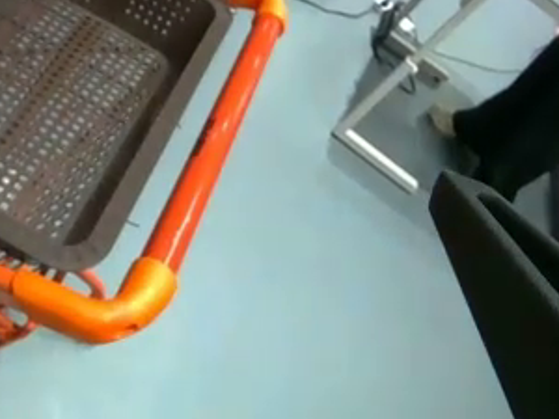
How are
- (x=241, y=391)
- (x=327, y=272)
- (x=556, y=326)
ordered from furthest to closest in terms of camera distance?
(x=327, y=272)
(x=241, y=391)
(x=556, y=326)

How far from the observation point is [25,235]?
37.5 centimetres

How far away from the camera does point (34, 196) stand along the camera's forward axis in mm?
476

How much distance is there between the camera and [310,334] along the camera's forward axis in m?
1.56

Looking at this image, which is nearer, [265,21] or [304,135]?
[265,21]

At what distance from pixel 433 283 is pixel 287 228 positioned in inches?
19.82

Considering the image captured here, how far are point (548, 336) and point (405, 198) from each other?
6.472 feet

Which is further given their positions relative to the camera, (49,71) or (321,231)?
(321,231)

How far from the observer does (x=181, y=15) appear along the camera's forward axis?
0.62 meters

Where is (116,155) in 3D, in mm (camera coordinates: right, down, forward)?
(-149, -49, 538)

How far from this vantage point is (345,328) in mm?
1632

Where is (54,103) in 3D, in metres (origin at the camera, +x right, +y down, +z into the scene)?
(-0.209, -0.099, 0.541)

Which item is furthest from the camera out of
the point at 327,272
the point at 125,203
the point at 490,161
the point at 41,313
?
the point at 490,161

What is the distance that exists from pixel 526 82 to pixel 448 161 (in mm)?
364

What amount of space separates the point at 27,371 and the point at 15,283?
88.5 centimetres

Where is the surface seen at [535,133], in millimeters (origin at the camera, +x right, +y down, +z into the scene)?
(696, -215, 1888)

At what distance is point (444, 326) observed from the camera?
1851mm

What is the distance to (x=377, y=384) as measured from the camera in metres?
1.60

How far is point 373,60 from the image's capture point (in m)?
2.33

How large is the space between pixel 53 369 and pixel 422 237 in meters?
1.22

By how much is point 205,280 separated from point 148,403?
1.097 ft

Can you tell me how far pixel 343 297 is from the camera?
5.520 ft

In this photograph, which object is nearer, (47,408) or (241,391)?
(47,408)
